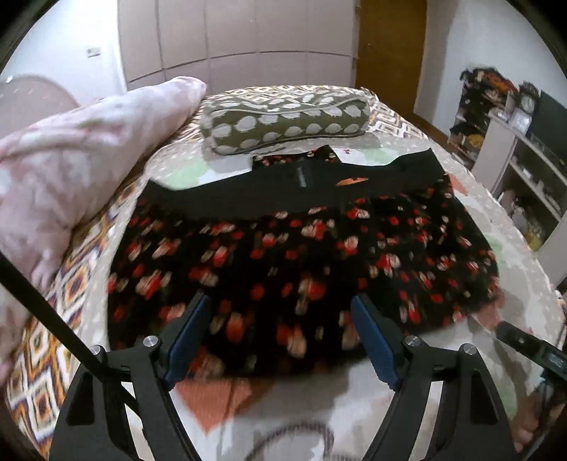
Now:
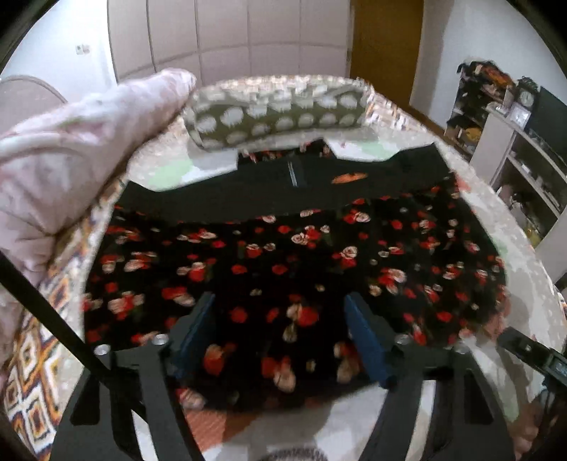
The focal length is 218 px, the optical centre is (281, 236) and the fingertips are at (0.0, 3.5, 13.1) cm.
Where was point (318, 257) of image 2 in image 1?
[325, 246]
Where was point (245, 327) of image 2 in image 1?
[262, 302]
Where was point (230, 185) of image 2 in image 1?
[245, 185]
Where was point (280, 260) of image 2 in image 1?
[291, 248]
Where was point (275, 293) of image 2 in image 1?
[288, 274]
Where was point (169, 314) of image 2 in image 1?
[194, 293]
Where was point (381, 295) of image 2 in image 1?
[378, 277]
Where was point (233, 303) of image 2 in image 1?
[252, 282]
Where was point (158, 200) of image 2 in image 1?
[176, 198]
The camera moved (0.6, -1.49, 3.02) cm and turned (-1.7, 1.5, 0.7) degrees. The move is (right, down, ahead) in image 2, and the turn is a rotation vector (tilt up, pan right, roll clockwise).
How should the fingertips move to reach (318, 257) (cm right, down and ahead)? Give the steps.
Match in image 1: (325, 246)
Lens distortion: small
With the camera's turn undone = (325, 246) rotated by (1.7, -1.5, -0.7) degrees = (319, 239)
Disparity in y = 239 - 257 = -18 px
Pixels from centre = 239 - 236 = 3 px
Depth = (focal length * move down - pixels from centre * move ahead) / disparity = (218 * (-1.49) - 3 * 3.02) / (-18) = (-324.82 - 9.06) / (-18) = -333.88 / (-18) = 18.5 cm
Right of the camera = (x - centre x) * depth / focal length = (318 - 281) * 18.5 / 218 = 3.1 cm
Down from the camera = (y - centre y) * depth / focal length = (257 - 236) * 18.5 / 218 = 1.8 cm
Offset = (right, down, depth) - fingertips = (3.1, 1.8, 18.5) - (0.0, 3.5, 13.1) = (3.1, -1.7, 5.4) cm
If I closed now, would that point be between the fingertips? no
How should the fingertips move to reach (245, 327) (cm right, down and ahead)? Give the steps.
Match in image 1: (262, 302)
Lens distortion: too large to triangulate
Depth by eye ~ 14.1 cm
Right of the camera ~ -2.5 cm
Down from the camera ~ 6.3 cm
Offset = (right, down, depth) - fingertips = (-2.5, 6.3, 14.1) - (0.0, 3.5, 13.1) = (-2.5, 2.8, 1.0) cm
If I closed now, would that point be between the fingertips? no
